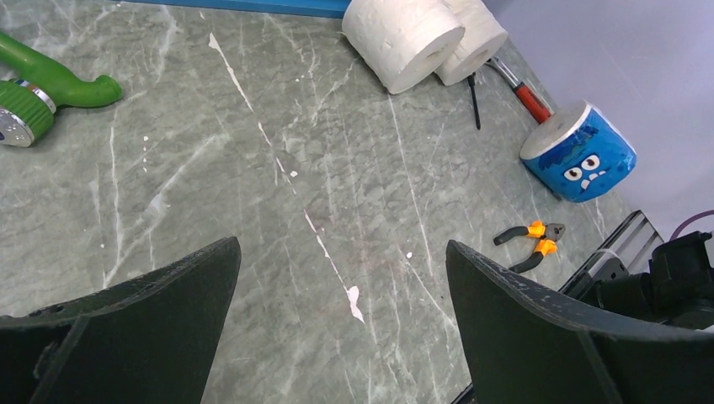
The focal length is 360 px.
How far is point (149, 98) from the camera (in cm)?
31.5
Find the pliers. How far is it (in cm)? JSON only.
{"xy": [546, 231], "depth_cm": 48.6}
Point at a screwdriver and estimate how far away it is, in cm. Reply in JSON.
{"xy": [526, 96], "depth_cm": 62.8}
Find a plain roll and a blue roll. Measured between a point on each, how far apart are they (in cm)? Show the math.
Plain roll: pixel (405, 33), depth ≈ 39.6 cm
Blue roll: pixel (578, 155), depth ≈ 47.8 cm
Difference across the image ≈ 27.1 cm
Depth difference = 47.8 − 39.6 = 8.2 cm
Total distance = √(difference across the image² + depth difference²) = √(27.1² + 8.2²) = 28.3 cm
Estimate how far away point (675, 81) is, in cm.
57.7
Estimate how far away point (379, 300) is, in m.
0.338
